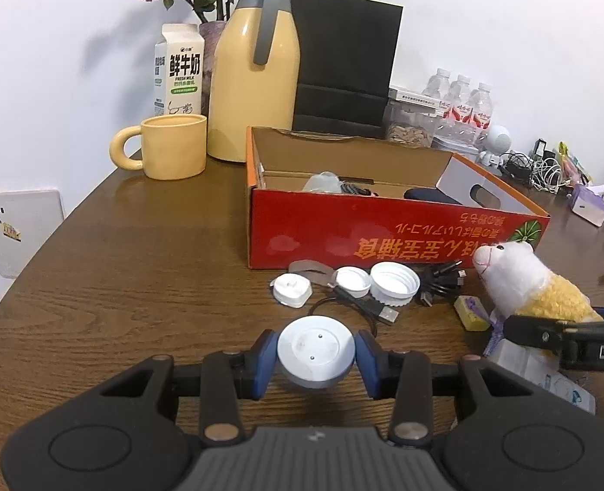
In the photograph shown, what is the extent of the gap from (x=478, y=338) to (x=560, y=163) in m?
0.90

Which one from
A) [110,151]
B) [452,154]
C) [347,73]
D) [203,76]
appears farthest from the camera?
[347,73]

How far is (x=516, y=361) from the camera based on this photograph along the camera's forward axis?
5.72 inches

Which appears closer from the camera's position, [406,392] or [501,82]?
[406,392]

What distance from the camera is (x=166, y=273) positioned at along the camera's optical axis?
9.70 inches

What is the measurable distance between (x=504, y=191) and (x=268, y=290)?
0.33 metres

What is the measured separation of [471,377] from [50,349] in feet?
0.78

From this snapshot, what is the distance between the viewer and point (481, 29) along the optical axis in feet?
1.94

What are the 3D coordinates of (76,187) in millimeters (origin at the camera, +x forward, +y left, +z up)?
(720, 617, 163)

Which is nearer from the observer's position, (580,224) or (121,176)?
(121,176)

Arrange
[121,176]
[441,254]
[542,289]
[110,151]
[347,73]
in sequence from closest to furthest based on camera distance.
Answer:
1. [542,289]
2. [441,254]
3. [110,151]
4. [121,176]
5. [347,73]

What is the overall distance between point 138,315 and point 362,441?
19.5cm

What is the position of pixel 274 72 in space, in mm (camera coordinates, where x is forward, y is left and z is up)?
(426, 42, 253)

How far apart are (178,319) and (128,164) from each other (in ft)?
1.01

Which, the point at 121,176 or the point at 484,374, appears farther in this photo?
the point at 121,176

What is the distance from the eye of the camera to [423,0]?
0.56 meters

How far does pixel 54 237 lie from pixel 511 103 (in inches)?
40.24

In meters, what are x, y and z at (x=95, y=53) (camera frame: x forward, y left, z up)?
(0.551, 0.494, 0.459)

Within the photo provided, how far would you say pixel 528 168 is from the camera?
711 mm

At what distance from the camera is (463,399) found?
0.08 metres

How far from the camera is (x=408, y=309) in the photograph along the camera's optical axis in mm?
241

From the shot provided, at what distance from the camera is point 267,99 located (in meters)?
0.44

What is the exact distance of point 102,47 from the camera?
547 mm
